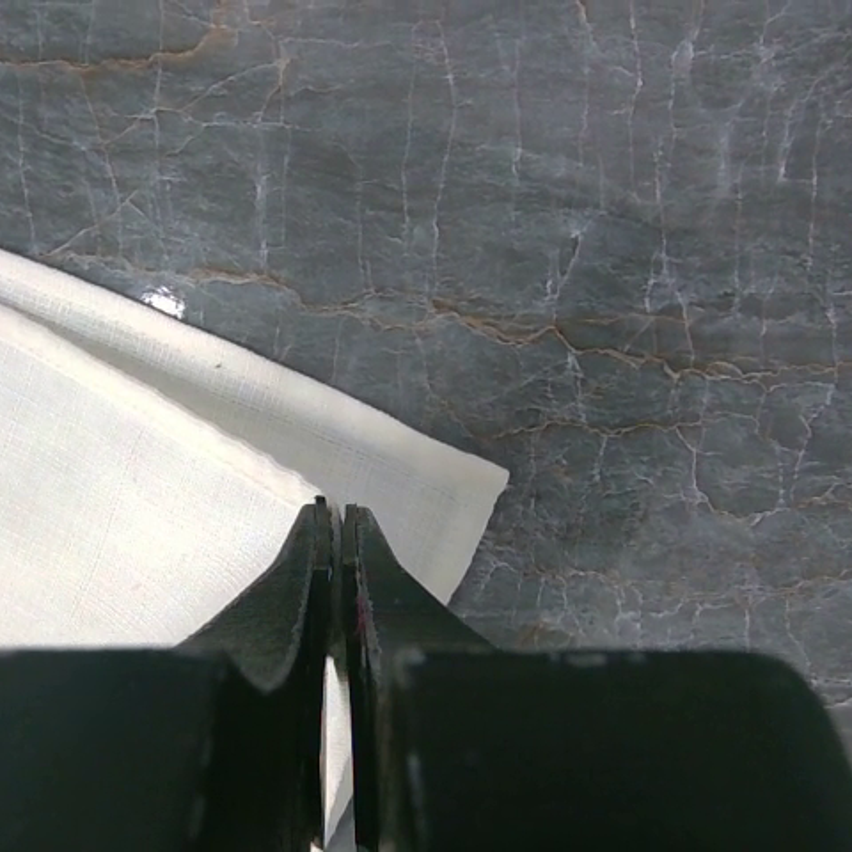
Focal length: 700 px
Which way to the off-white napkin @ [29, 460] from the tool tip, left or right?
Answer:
left
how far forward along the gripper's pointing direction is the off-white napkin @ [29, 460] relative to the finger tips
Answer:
3.9 cm
